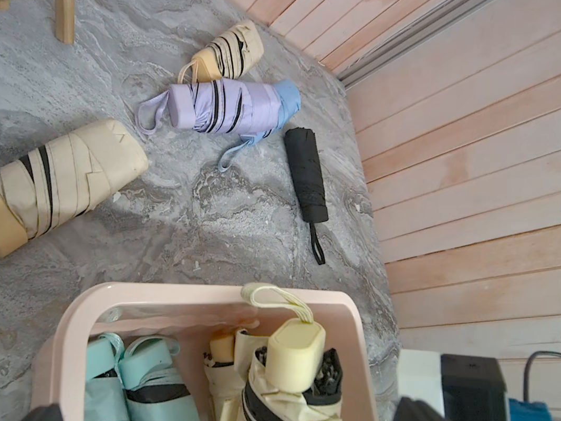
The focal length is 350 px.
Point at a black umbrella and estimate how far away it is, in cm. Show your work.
Pixel: (299, 139)
Opposite edges: (297, 128), (324, 263)
Apparent size = sqrt((324 - 297)^2 + (263 - 128)^2) = 138 px
True size ≈ 21.6 cm
Distance from the camera = focal length * true size / apparent size = 350 * 21.6 / 138 = 54.8 cm
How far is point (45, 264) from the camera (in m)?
0.305
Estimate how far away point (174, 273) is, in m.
0.390
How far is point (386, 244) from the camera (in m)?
0.800
